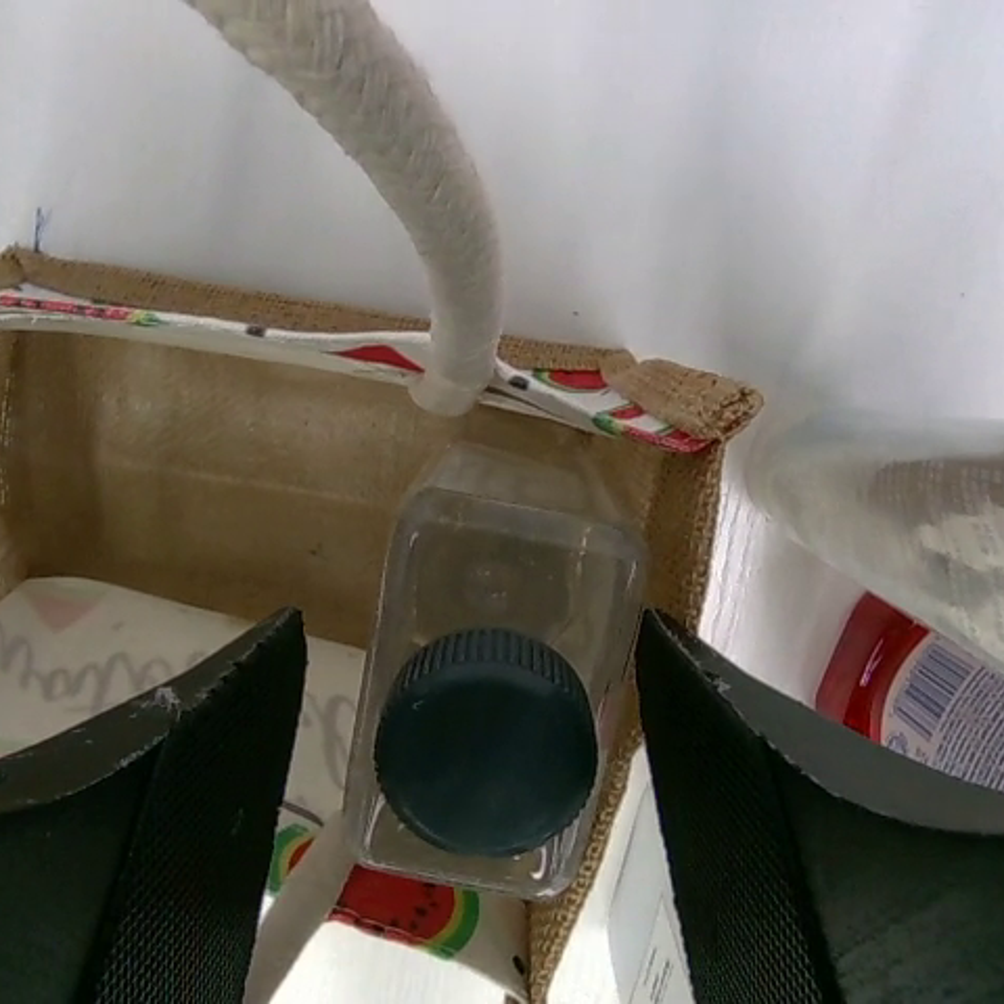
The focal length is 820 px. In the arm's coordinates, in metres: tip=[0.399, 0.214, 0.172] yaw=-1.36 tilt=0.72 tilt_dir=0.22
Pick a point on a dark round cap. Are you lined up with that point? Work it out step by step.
Dark round cap: at (488, 733)
Going straight down, the gripper lands at: (466, 620)
Gap right in the image ≈ 0.004 m
Gap up in the image ≈ -0.012 m
Image right, in the arm's axes = (cos(yaw), sin(yaw)) = (cos(-1.36), sin(-1.36)) = (0.209, -0.978)
Image up, in the arm's axes = (-sin(yaw), cos(yaw)) = (0.978, 0.209)
Move = gap right × image right + gap up × image up = 0.004 × (0.209, -0.978) + (-0.012) × (0.978, 0.209) = (-0.011, -0.006) m
Target = tip + move = (0.399, 0.214) + (-0.011, -0.006) = (0.388, 0.208) m
Length of the move = √((-0.011)² + (-0.006)²) = 0.013 m
Lined up (within 0.02 m)? 0.013 < 0.02, so yes
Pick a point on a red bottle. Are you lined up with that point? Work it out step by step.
Red bottle: at (990, 712)
Going straight down, the gripper lands at: (466, 620)
Gap right in the image ≈ 0.147 m
Gap up in the image ≈ -0.049 m
Image right, in the arm's axes = (cos(yaw), sin(yaw)) = (cos(-1.36), sin(-1.36)) = (0.209, -0.978)
Image up, in the arm's axes = (-sin(yaw), cos(yaw)) = (0.978, 0.209)
Move = gap right × image right + gap up × image up = 0.147 × (0.209, -0.978) + (-0.049) × (0.978, 0.209) = (-0.017, -0.154) m
Target = tip + move = (0.399, 0.214) + (-0.017, -0.154) = (0.382, 0.060) m
Length of the move = √((-0.017)² + (-0.154)²) = 0.155 m
Lined up (within 0.02 m)? 0.155 ≥ 0.02, so no
